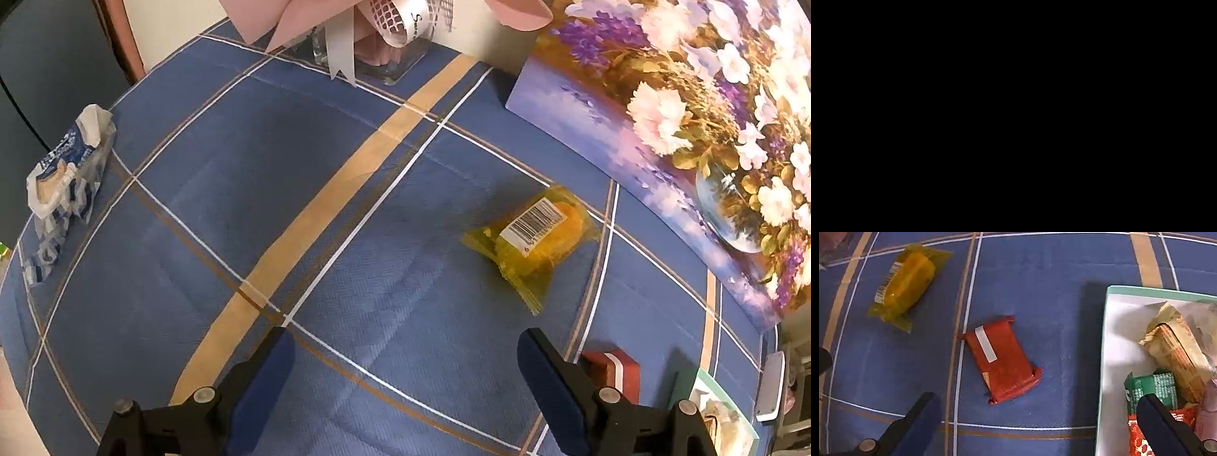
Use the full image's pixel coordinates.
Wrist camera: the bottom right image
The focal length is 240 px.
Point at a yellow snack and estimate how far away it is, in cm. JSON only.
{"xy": [908, 284], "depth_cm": 23.3}
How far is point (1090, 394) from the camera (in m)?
0.210
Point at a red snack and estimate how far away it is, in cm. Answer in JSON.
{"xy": [1002, 358], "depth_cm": 20.5}
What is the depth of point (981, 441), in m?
0.201
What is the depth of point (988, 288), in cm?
26.0
